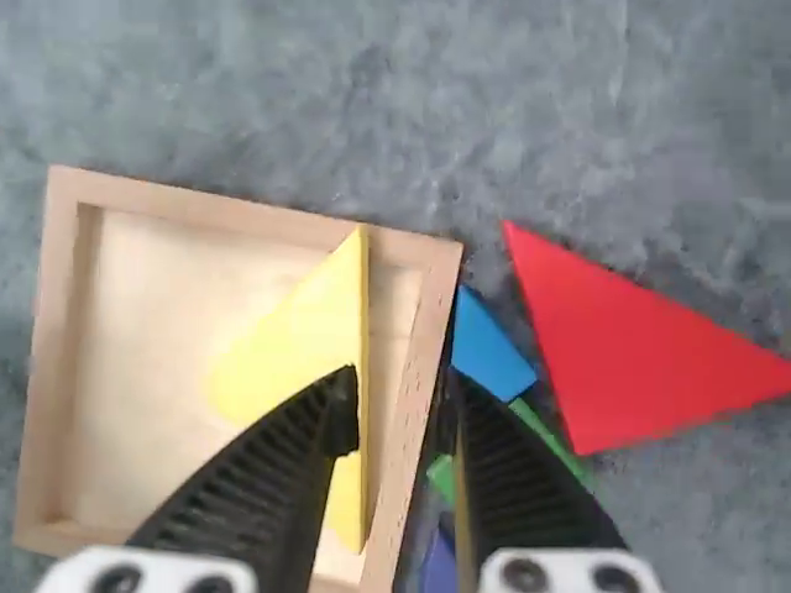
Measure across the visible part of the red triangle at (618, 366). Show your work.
True span ≈ 4.8 cm
Edge pixels: (577, 451), (654, 293)
Span in the image = √((654 − 577)² + (451 − 293)²) = 176 px
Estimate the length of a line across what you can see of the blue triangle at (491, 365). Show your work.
True span ≈ 2.8 cm
Edge pixels: (455, 317), (514, 396)
Span in the image = √((514 − 455)² + (396 − 317)²) = 99 px
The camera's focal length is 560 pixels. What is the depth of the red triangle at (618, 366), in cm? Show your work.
Depth = focal length × true span / span in the image = 560 × 4.8 / 176 = 15.3 cm
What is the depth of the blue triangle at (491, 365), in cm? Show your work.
Depth = focal length × true span / span in the image = 560 × 2.8 / 99 = 15.8 cm
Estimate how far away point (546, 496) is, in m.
0.090
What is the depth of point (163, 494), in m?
0.178
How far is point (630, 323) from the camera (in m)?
0.149
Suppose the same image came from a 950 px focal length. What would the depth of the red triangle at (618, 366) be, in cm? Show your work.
Depth = focal length × true span / span in the image = 950 × 4.8 / 176 = 25.9 cm
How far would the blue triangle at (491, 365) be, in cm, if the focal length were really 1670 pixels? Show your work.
Depth = focal length × true span / span in the image = 1670 × 2.8 / 99 = 47.2 cm
